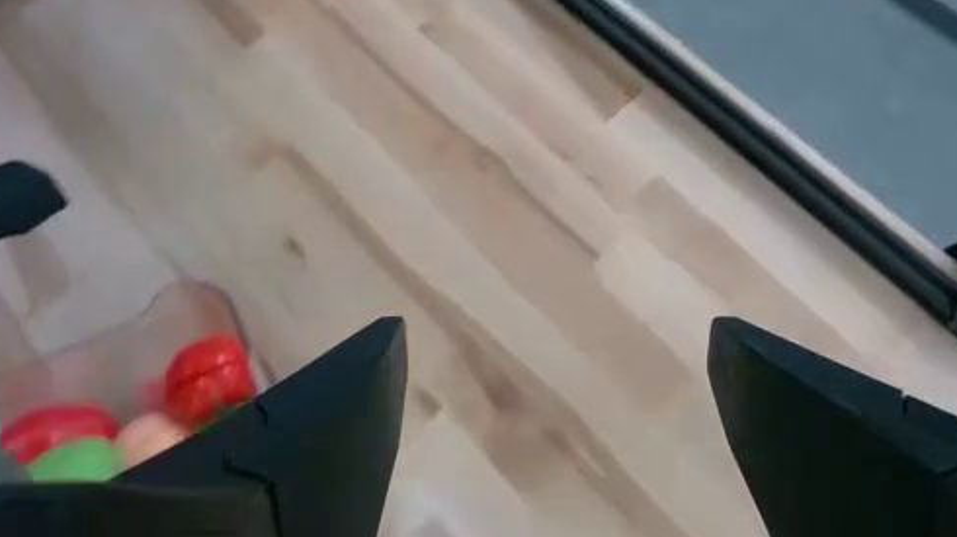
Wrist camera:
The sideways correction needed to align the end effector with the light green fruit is 231 mm left.
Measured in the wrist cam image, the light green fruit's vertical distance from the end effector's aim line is 166 mm down.
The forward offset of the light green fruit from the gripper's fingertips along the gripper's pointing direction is 166 mm.
